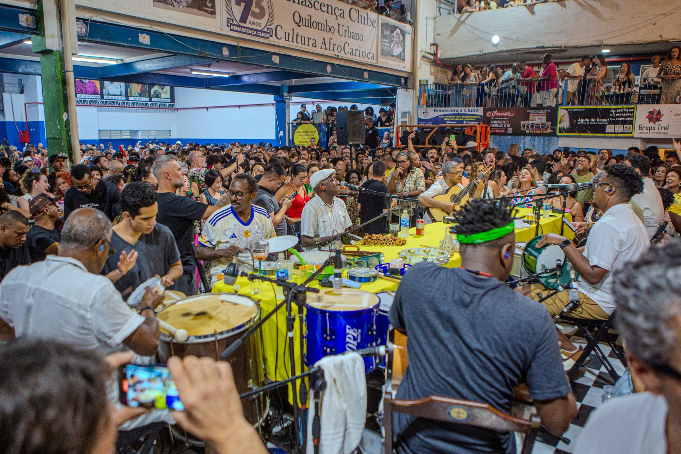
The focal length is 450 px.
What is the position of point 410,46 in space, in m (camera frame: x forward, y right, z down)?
(15.90, 2.46, -6.38)

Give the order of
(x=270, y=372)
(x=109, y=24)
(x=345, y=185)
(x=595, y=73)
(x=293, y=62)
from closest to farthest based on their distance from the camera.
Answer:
(x=270, y=372) → (x=345, y=185) → (x=109, y=24) → (x=293, y=62) → (x=595, y=73)

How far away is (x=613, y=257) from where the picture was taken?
3662 mm

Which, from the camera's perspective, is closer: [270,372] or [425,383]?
[425,383]

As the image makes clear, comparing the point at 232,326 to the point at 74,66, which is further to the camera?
the point at 74,66

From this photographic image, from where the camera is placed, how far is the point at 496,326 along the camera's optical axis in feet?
6.20

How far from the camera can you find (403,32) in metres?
15.4

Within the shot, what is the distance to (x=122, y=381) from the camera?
1.17m

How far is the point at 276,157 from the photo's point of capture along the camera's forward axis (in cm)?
864

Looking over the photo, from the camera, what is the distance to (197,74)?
1721 cm

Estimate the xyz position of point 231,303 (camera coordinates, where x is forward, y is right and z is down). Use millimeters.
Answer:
(3163, -778, 544)

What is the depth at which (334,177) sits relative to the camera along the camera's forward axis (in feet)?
19.2

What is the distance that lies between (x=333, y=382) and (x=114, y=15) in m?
7.87

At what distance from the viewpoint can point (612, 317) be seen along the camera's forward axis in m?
3.72

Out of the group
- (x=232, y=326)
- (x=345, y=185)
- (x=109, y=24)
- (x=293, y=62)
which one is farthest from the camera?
(x=293, y=62)

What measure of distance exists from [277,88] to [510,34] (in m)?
9.87

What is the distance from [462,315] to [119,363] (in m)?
1.36

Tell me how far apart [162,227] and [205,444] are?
181cm

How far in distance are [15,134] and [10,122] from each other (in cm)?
66

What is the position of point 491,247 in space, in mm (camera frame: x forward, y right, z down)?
(2202, 734, 101)

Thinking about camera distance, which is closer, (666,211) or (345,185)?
(345,185)

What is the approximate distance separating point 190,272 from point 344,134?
8461 mm

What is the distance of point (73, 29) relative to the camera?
677 centimetres
